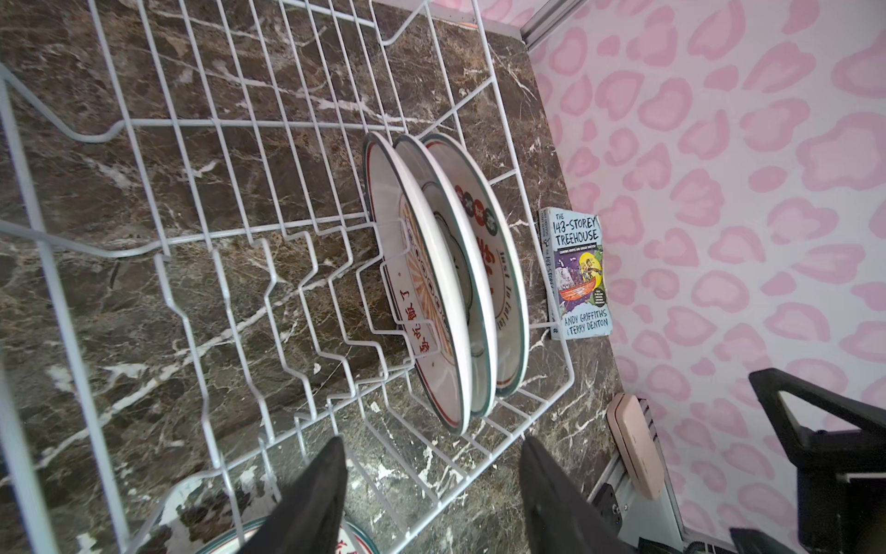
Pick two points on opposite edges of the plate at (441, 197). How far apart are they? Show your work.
Actual size ~ 13.3 cm
Edges: (421, 143), (494, 396)
Size in the image = sqrt((494 - 421)**2 + (396 - 143)**2) = 263 px
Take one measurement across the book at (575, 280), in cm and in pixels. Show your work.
Actual size ~ 19.6 cm
Edges: (568, 210), (582, 337)
Size in the image = sqrt((582 - 568)**2 + (337 - 210)**2) = 128 px
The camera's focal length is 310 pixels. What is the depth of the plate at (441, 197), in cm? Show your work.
Depth = focal length * actual size / size in the image = 310 * 13.3 / 263 = 15.7 cm
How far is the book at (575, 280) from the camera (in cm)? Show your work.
Depth = focal length * actual size / size in the image = 310 * 19.6 / 128 = 47.5 cm
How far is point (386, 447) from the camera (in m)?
0.293
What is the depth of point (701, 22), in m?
0.450
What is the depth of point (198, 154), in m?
0.245
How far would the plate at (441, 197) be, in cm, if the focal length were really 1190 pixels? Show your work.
Depth = focal length * actual size / size in the image = 1190 * 13.3 / 263 = 60.2 cm
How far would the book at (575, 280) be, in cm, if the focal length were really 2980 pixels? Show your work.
Depth = focal length * actual size / size in the image = 2980 * 19.6 / 128 = 456.3 cm
